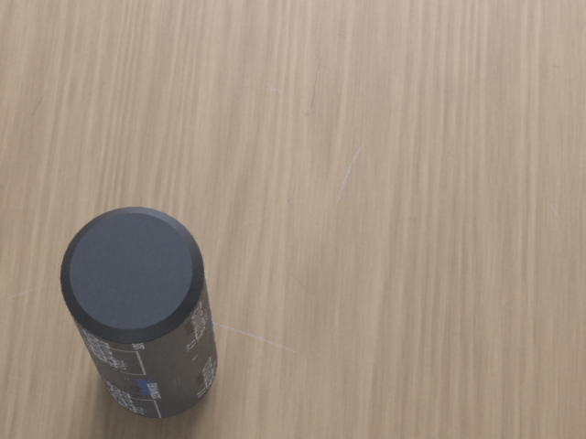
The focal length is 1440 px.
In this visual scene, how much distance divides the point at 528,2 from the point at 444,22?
0.144 feet

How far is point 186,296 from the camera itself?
52.3 cm

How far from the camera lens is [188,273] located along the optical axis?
526mm

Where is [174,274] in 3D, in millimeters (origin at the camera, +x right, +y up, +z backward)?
(-43, -20, -526)

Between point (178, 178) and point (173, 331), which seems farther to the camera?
point (178, 178)

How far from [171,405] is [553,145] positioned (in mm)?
223

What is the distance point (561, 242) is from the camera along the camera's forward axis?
0.674 m

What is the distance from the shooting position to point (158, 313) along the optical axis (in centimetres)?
52.1

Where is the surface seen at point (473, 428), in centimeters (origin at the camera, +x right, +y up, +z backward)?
(8.1, -9.4, -64.3)

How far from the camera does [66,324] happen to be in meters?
0.658

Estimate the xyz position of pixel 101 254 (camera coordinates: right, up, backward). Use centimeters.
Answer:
(-7.0, -1.3, -52.8)

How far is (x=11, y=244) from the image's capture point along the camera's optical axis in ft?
2.201

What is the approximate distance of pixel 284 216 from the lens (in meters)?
0.677

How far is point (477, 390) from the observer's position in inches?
25.55

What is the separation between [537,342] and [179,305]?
0.674 feet

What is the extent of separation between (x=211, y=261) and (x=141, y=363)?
128 mm

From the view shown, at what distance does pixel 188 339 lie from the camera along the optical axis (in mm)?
549

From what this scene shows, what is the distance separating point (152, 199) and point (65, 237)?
4.4 cm

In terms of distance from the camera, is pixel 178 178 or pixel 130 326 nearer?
pixel 130 326

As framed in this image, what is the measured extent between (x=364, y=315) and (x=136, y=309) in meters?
0.166
